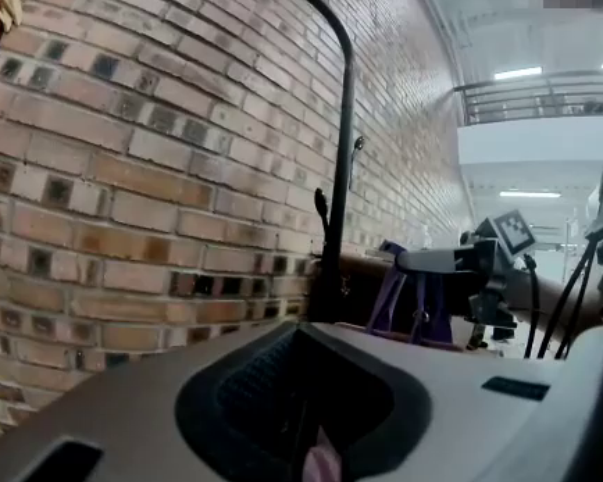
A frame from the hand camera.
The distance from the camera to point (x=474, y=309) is twenty-two centimetres.
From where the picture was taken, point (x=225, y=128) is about forty-one centimetres away.
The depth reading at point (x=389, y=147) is ninety-four centimetres.
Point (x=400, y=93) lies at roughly one hundred two centimetres from the camera.
